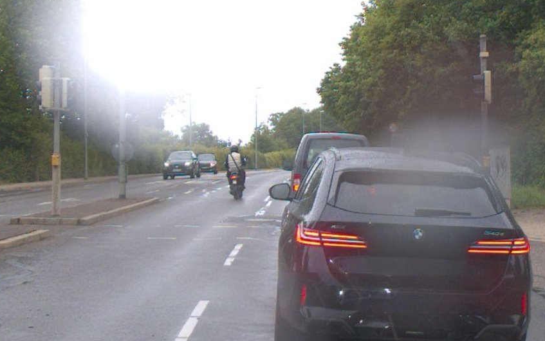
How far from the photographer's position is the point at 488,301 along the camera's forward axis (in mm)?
6762

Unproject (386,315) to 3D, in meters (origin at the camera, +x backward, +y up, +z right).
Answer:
(-6.67, -0.89, 0.73)

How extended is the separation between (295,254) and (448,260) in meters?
1.00

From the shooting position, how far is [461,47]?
38420mm

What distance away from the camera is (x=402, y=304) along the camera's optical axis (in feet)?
21.9

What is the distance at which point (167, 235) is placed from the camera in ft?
59.0

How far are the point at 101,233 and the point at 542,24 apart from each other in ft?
71.2

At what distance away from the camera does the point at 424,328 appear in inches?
262

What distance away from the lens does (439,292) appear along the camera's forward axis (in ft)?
21.8

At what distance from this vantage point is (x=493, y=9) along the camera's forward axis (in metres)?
42.5

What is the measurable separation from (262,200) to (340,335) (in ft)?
3.17

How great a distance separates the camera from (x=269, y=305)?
6722 mm

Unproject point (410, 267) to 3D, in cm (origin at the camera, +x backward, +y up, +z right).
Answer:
(-671, -60, 89)

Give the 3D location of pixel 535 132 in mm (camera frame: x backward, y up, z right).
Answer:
(-34036, 1182, 8710)

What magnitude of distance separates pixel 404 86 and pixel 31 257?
101ft

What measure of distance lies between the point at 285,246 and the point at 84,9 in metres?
54.0

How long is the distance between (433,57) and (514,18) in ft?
11.1

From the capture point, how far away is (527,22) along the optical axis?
40139mm
